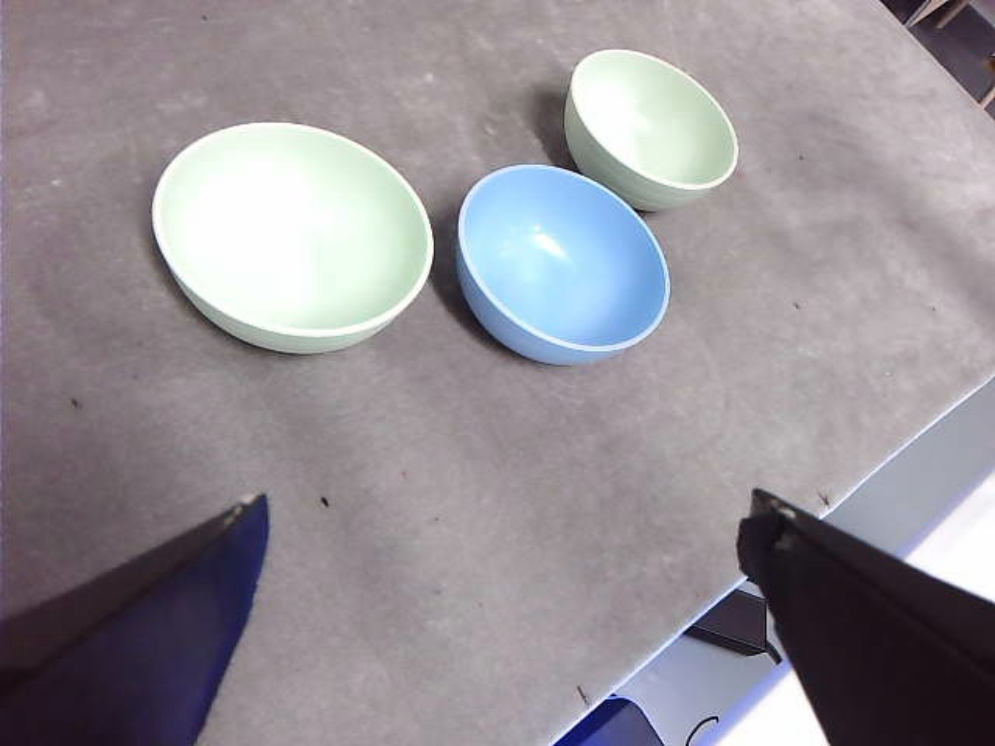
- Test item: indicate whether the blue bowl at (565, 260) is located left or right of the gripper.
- Right.
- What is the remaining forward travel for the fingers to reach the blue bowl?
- About 36 cm.
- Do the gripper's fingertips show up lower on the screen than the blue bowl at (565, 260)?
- Yes.
